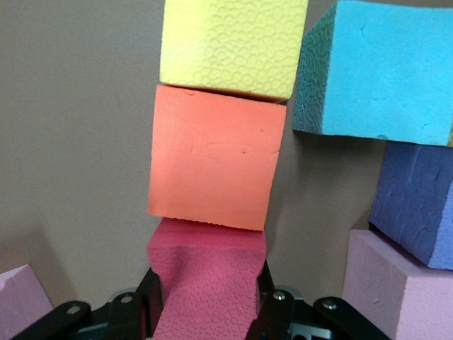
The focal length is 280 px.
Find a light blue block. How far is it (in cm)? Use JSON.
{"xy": [375, 74], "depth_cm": 12.1}
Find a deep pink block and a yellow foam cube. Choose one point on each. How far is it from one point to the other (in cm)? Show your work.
Deep pink block: at (208, 265), depth ≈ 12.8 cm
Yellow foam cube: at (230, 46), depth ≈ 10.9 cm
Offset in the image plane ≈ 9.4 cm
Depth offset = 12.8 - 10.9 = 1.9 cm
Total distance = √(offset in the image plane² + depth offset²) = √(9.4² + 1.9²) = 9.6 cm
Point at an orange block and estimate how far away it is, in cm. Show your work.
Position in the image: (216, 142)
Opposite edges: (202, 221), (222, 95)
Size in the image = √((222 - 202)² + (221 - 95)²) = 128 px
Actual size ≈ 5.7 cm
Distance from the camera = focal length · actual size / size in the image = 280 · 5.7 / 128 = 12.5 cm
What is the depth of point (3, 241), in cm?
19.9
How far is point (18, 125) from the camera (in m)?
0.184
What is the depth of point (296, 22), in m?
0.108
